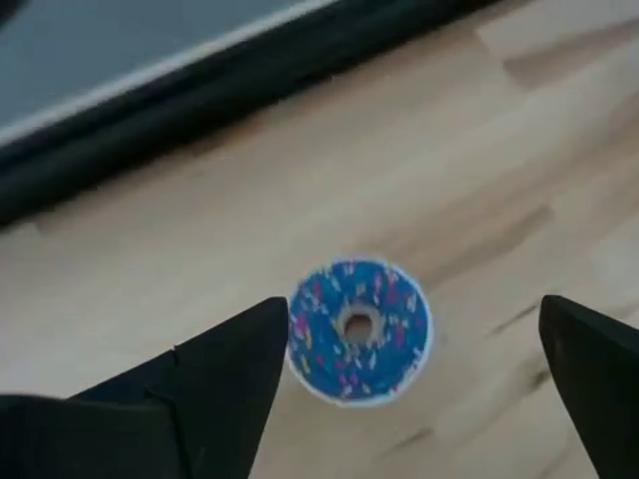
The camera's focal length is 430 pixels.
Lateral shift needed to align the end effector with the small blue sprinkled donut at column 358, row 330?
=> About 1.6 centimeters to the left, I think.
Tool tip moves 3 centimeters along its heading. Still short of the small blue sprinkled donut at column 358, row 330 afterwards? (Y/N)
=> N.
